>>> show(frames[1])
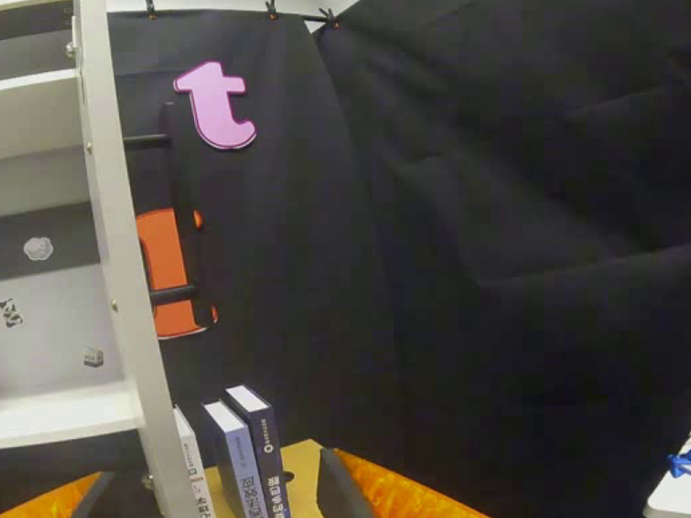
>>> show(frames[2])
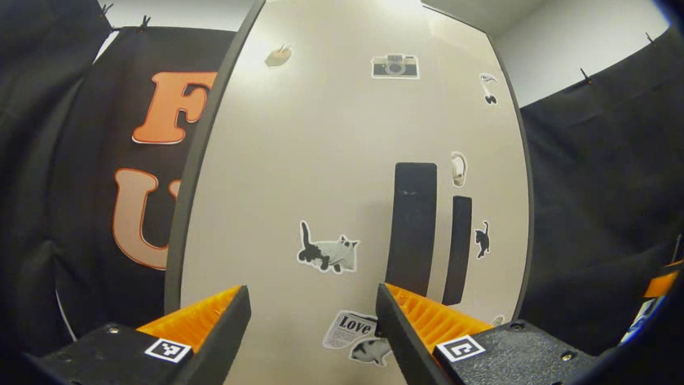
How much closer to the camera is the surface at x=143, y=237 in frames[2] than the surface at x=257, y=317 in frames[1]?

16.4 inches

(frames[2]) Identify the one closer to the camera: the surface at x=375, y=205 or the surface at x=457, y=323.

The surface at x=457, y=323

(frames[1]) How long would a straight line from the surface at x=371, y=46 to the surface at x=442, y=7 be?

Approx. 10.4 inches

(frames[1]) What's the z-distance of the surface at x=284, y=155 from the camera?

Approx. 41.7 inches

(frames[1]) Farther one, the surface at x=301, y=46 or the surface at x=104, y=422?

The surface at x=301, y=46

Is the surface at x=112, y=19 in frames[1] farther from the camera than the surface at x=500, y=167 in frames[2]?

Yes

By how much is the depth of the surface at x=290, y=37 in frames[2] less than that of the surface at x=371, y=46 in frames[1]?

31.3 inches

